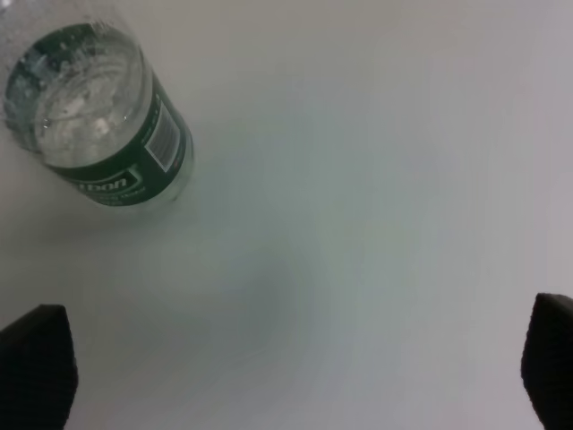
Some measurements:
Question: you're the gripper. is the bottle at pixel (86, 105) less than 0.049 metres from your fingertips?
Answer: No.

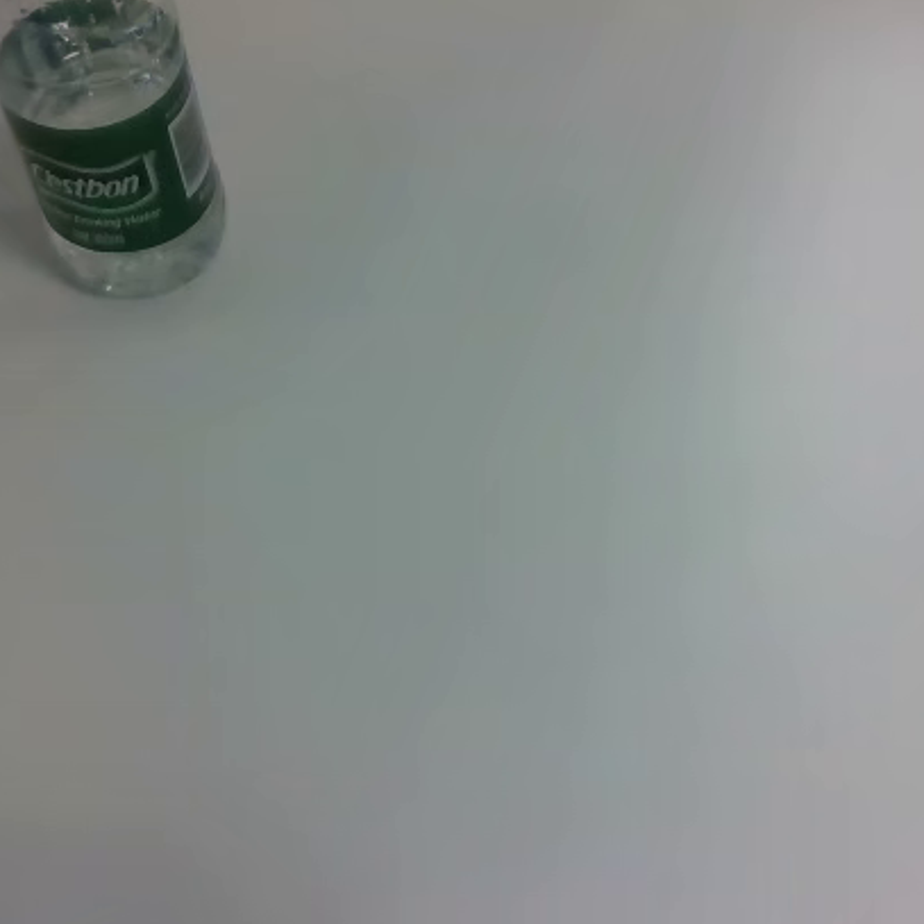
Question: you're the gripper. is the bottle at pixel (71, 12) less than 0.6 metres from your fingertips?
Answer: Yes.

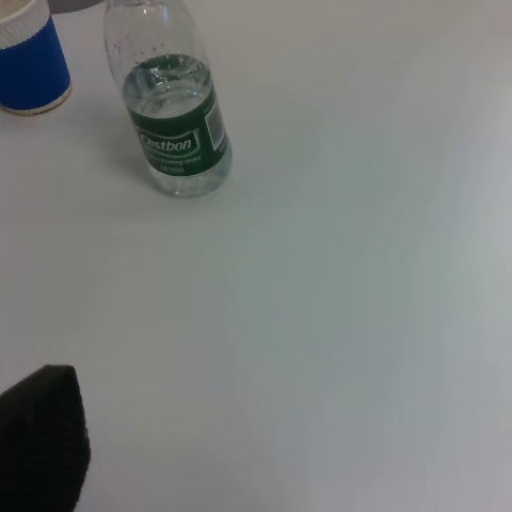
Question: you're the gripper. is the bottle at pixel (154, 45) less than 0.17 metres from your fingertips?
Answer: No.

